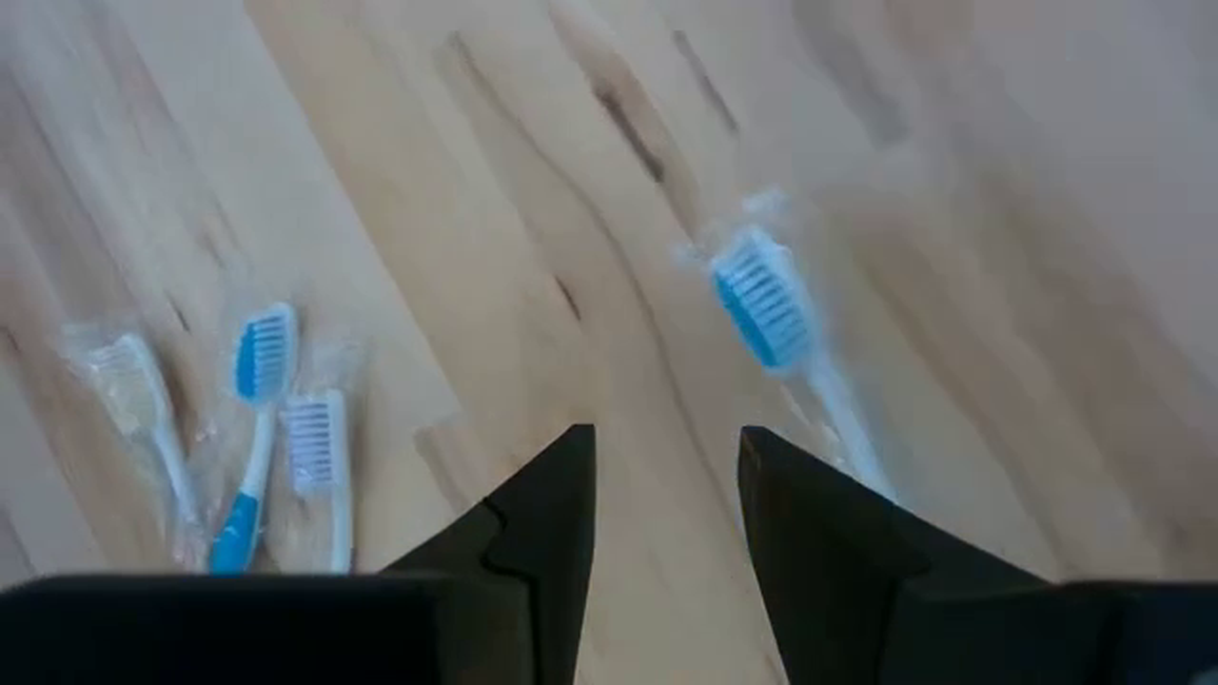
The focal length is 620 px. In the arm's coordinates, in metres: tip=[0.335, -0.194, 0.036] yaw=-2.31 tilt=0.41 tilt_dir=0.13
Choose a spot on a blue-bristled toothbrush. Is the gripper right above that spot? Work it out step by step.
Blue-bristled toothbrush: at (767, 301)
Spot straight below the gripper: (711, 402)
Offset right in the image: about 0.014 m
Offset up in the image: about 0.025 m
Image right, in the arm's axes = (cos(yaw), sin(yaw)) = (cos(-2.31), sin(-2.31)) = (-0.674, -0.739)
Image up, in the arm's axes = (-sin(yaw), cos(yaw)) = (0.739, -0.674)
Move = offset right * image right + offset up * image up = 0.014 * (-0.674, -0.739) + 0.025 * (0.739, -0.674) = (0.009, -0.027) m
Target = tip + move = (0.335, -0.194) + (0.009, -0.027) = (0.344, -0.221) m
Distance to move = sqrt(0.009^2 + (-0.027)^2) = 0.028 m
Lined up (within 0.02 m)? 0.028 >= 0.02, so no
